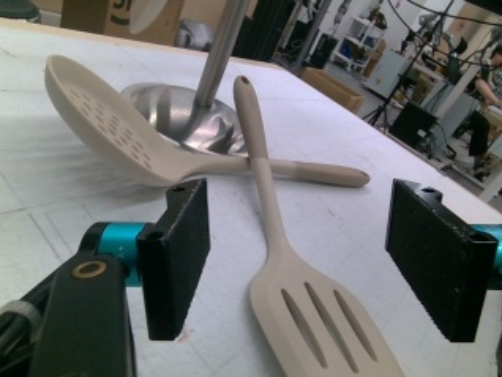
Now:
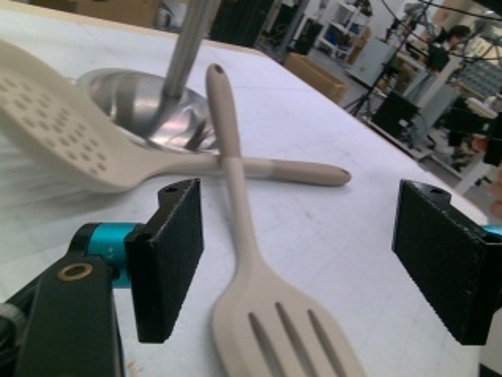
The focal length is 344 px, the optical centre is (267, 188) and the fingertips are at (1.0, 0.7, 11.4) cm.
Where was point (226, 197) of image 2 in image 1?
[256, 194]
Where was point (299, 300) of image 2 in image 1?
[325, 282]
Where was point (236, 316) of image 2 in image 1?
[270, 292]
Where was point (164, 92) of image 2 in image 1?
[196, 102]
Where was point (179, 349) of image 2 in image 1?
[222, 317]
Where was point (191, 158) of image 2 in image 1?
[223, 159]
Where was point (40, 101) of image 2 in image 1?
[97, 109]
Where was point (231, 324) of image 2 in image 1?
[266, 298]
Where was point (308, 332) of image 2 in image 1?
[335, 308]
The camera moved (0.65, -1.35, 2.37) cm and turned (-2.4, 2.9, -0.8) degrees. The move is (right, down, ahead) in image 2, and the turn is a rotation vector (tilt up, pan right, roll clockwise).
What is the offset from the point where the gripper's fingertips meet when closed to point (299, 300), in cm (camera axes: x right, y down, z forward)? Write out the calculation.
Same point in image 1: (325, 282)
Lens distortion: small
With the camera's turn undone = (325, 282) rotated by (2.4, -2.9, 0.8) degrees = (306, 267)
Shift in y = 267 - 300 = -33 px
Pixels from centre = 267 - 188 = 79 px
Depth = (focal length * move down - pixels from centre * move ahead) / shift = (344 * (-1.35) - 79 * 2.37) / (-33) = (-464.4 - 187.23) / (-33) = -651.63 / (-33) = 19.7 cm
Right of the camera = (x - centre x) * depth / focal length = (299 - 267) * 19.7 / 344 = 1.8 cm
Down from the camera = (y - centre y) * depth / focal length = (300 - 188) * 19.7 / 344 = 6.4 cm
From the fingertips = (right, down, depth) - fingertips = (1.8, 6.4, 19.7) - (1.0, 0.7, 11.4) = (0.8, 5.7, 8.3) cm
If I closed now, would that point be between the fingertips? no
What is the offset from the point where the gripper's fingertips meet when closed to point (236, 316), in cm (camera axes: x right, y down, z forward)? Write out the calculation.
Same point in image 1: (270, 292)
Lens distortion: small
With the camera's turn undone = (270, 292) rotated by (2.4, -2.9, 0.8) degrees = (251, 276)
Shift in y = 276 - 316 = -40 px
Pixels from centre = 276 - 188 = 88 px
Depth = (focal length * move down - pixels from centre * move ahead) / shift = (344 * (-1.35) - 88 * 2.37) / (-40) = (-464.4 - 208.56) / (-40) = -672.96 / (-40) = 16.8 cm
Right of the camera = (x - centre x) * depth / focal length = (236 - 267) * 16.8 / 344 = -1.5 cm
Down from the camera = (y - centre y) * depth / focal length = (316 - 188) * 16.8 / 344 = 6.3 cm
From the fingertips = (right, down, depth) - fingertips = (-1.5, 6.3, 16.8) - (1.0, 0.7, 11.4) = (-2.5, 5.6, 5.4) cm
If I closed now, would that point be between the fingertips? no
